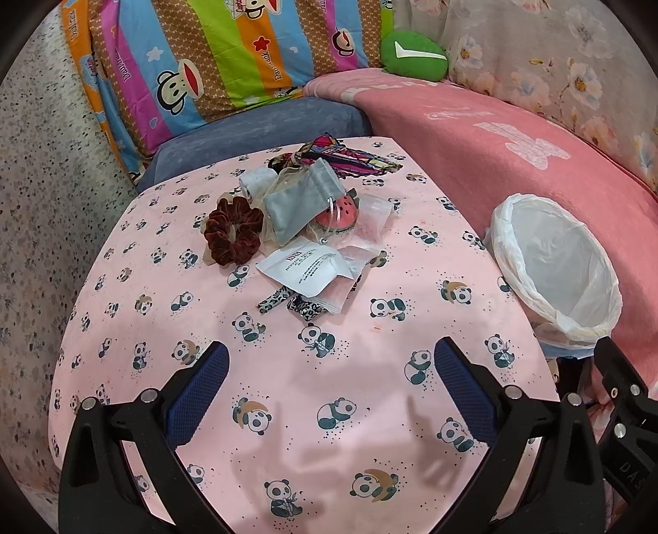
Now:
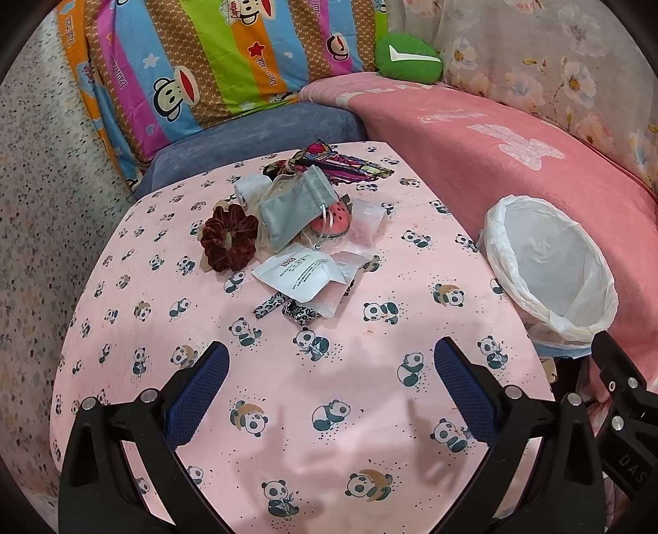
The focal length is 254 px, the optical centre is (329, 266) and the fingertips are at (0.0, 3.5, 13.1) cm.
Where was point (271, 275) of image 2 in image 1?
[277, 269]
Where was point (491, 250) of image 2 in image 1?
[498, 248]
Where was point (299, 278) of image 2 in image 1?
[305, 272]
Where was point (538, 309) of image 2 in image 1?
[545, 309]
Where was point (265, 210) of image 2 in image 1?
[270, 204]
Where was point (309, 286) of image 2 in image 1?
[316, 281]
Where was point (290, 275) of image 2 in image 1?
[296, 269]
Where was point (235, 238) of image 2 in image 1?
[239, 231]
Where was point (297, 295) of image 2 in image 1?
[303, 290]
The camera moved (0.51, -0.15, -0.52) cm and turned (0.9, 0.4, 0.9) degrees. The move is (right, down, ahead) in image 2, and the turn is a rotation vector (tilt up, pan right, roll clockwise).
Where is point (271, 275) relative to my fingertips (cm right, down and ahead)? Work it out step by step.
Match in image 1: (277, 269)
Lens distortion: small
With the camera's turn undone = (277, 269) rotated by (-0.9, -0.4, -0.9) degrees = (275, 274)
Parallax in x = 275 − 271 = 4 px, too small to triangulate
Depth by eye ≈ 26.3 cm
Right of the camera ≈ -6.2 cm
Down from the camera ≈ 0.9 cm
From the fingertips = (right, down, depth) − fingertips = (-6.2, 0.9, 26.3) − (0.0, 3.5, 13.1) = (-6.2, -2.6, 13.2) cm
Between the fingers? no
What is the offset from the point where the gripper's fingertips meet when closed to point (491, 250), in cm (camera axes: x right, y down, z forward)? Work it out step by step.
Match in image 1: (498, 248)
Lens distortion: too large to triangulate
Depth by eye ≈ 26.4 cm
Right of the camera ≈ 19.7 cm
Down from the camera ≈ -2.0 cm
From the fingertips = (right, down, depth) − fingertips = (19.7, -2.0, 26.4) − (0.0, 3.5, 13.1) = (19.7, -5.5, 13.3) cm
Between the fingers? no
